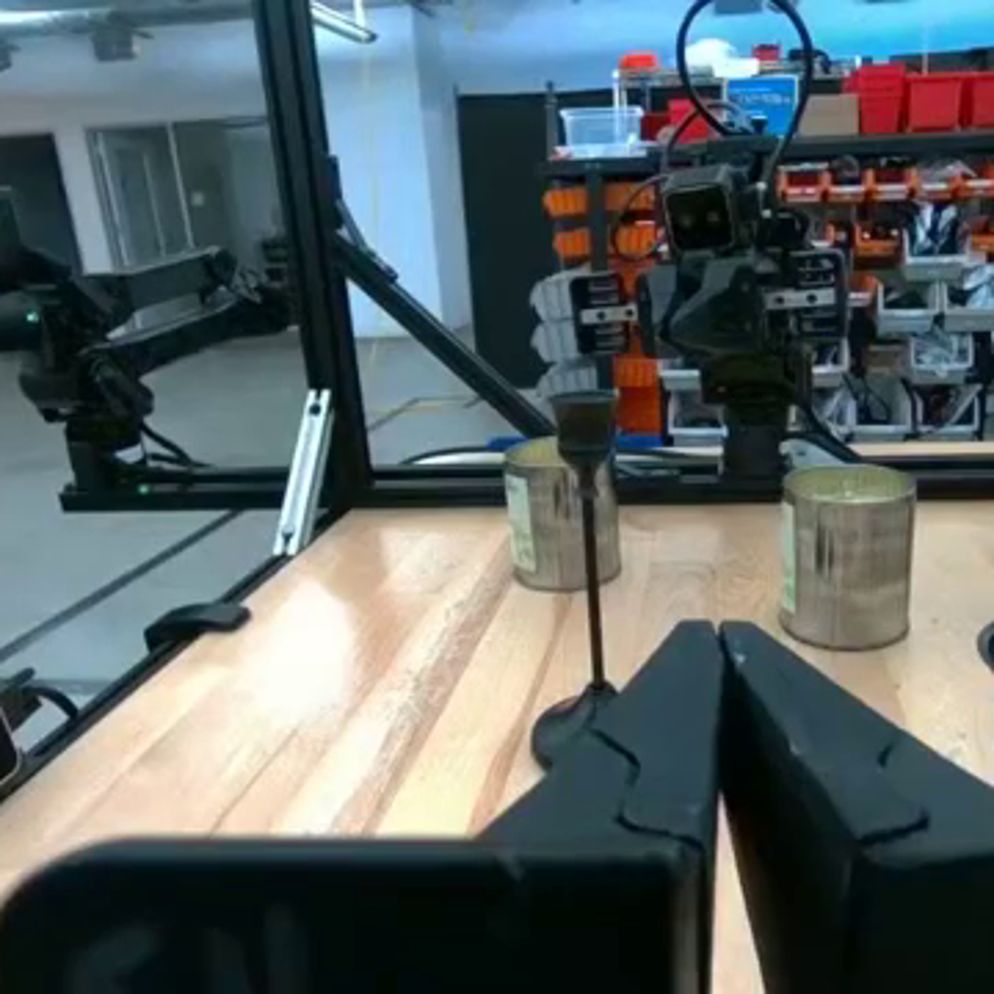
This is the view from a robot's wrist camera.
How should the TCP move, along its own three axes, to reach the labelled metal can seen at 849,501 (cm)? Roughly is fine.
11 centimetres right; 11 centimetres down; 36 centimetres forward
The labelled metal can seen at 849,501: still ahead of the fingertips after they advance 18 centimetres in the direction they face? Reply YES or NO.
YES
